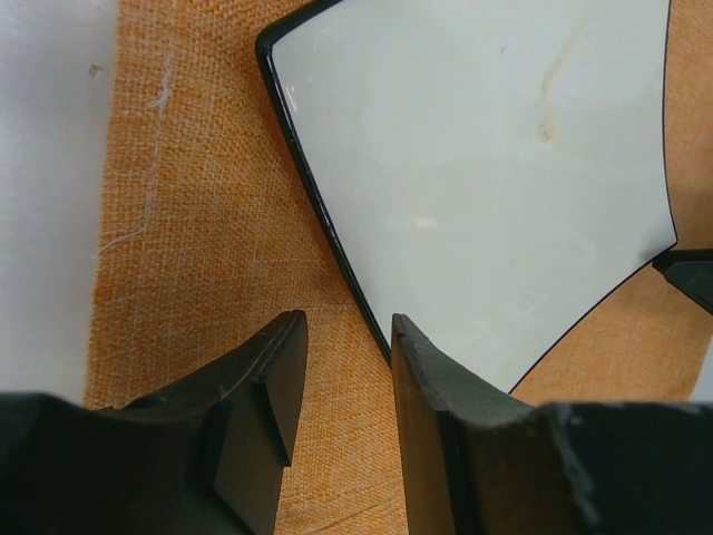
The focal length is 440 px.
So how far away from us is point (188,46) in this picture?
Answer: 12.0 cm
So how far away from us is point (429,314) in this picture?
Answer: 20.7 cm
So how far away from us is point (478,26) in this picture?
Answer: 17.2 cm
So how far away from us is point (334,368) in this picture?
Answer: 18.6 cm
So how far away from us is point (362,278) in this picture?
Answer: 18.0 cm
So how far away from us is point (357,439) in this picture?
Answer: 20.4 cm
